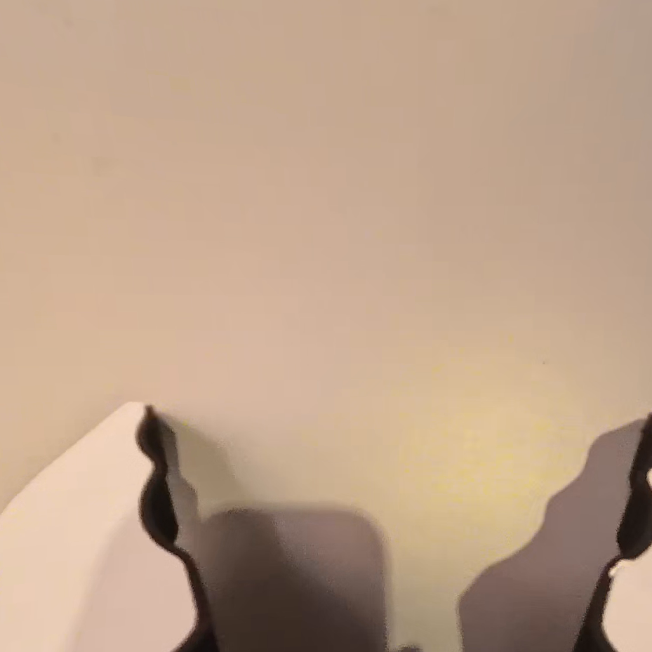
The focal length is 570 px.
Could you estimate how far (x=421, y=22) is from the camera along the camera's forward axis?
172 millimetres

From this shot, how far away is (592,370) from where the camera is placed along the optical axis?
13.4 centimetres

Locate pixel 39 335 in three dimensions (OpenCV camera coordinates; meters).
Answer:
(-0.070, 0.005, 0.155)

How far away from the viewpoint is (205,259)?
0.513 ft

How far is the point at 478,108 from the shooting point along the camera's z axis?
0.529 ft

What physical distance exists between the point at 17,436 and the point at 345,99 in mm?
121

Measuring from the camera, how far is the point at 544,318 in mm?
140

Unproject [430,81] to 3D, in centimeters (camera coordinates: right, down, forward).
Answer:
(3.0, -6.3, 16.6)

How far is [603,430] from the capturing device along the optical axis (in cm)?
12.9

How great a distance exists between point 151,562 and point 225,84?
0.438 feet

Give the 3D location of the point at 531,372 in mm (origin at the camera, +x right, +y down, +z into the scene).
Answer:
(52, 12, 136)

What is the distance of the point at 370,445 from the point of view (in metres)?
0.135

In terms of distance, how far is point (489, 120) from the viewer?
160 millimetres

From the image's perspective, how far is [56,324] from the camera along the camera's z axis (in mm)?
155
